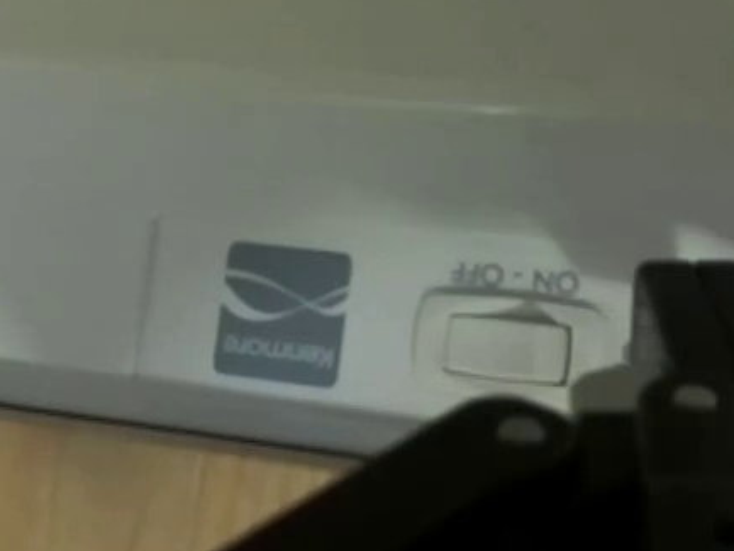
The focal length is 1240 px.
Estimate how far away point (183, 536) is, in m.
0.200
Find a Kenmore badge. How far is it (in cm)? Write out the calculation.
Pixel: (280, 311)
Endpoints: (274, 384), (291, 246)
Size in pixels = √((291 − 274)² + (384 − 246)²) = 139 px
Physical size ≈ 2.4 cm
Depth = focal length × physical size ÷ size in pixels = 1240 × 2.4 ÷ 139 = 21.4 cm
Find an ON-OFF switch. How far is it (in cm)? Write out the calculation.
Pixel: (507, 345)
Endpoints: (444, 338), (569, 350)
Size in pixels = √((569 − 444)² + (350 − 338)²) = 126 px
Physical size ≈ 2.0 cm
Depth = focal length × physical size ÷ size in pixels = 1240 × 2.0 ÷ 126 = 19.7 cm
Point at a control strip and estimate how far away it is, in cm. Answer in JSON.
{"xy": [387, 334], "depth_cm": 20.6}
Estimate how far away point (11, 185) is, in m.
0.227
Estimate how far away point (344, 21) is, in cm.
19.6
